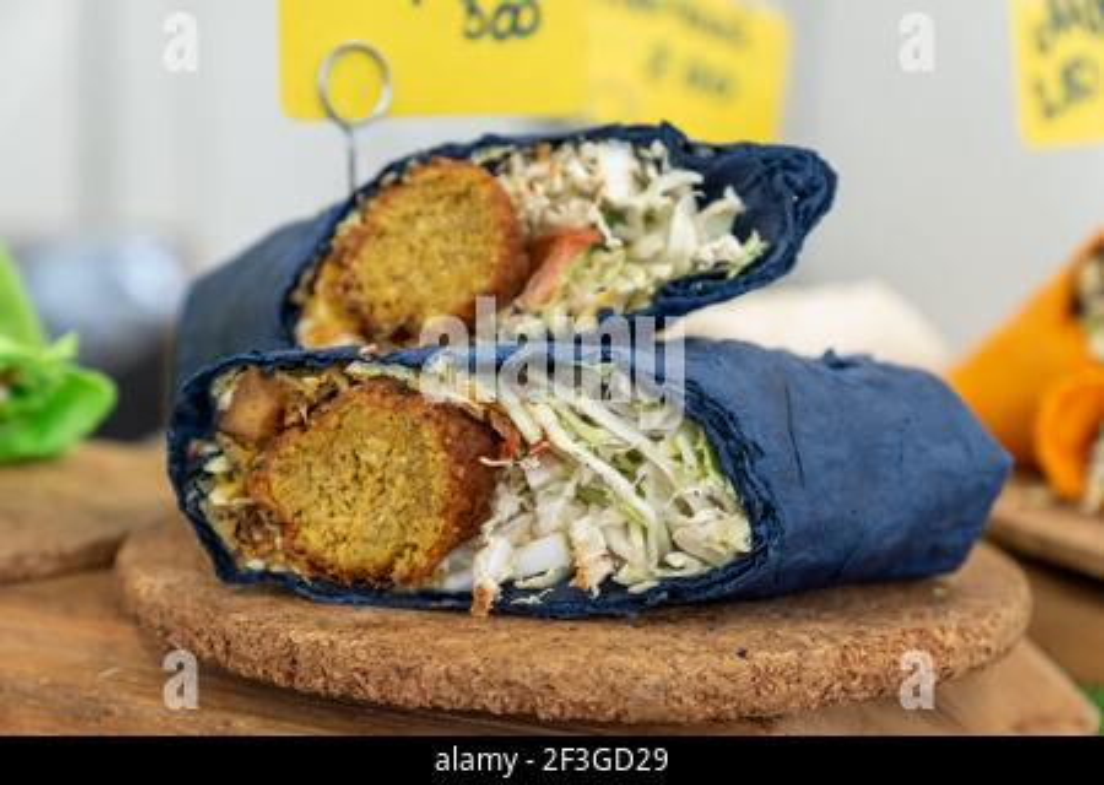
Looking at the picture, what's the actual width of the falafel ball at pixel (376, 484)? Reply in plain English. I'd estimate 46 mm.
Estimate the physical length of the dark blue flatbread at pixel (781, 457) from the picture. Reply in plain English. I'd say 158 mm.
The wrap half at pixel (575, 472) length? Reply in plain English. 155 mm or so.
